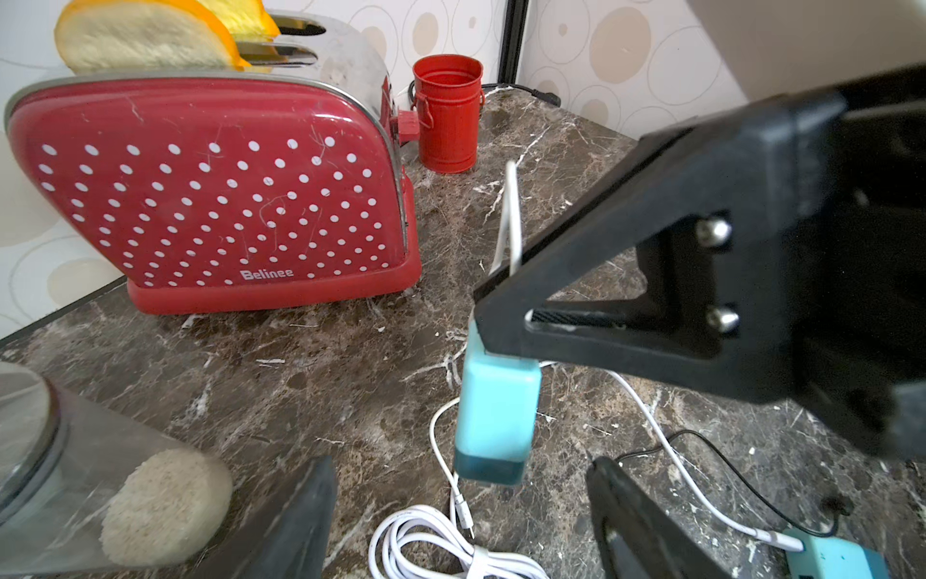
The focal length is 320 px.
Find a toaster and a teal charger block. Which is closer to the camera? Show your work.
Toaster: pixel (233, 184), depth ~ 22.9 cm
Teal charger block: pixel (499, 392), depth ~ 10.6 cm
Comparison: 10.6 < 22.9
Closer to the camera: teal charger block
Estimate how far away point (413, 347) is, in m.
0.320
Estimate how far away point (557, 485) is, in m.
0.257
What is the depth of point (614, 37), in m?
0.569
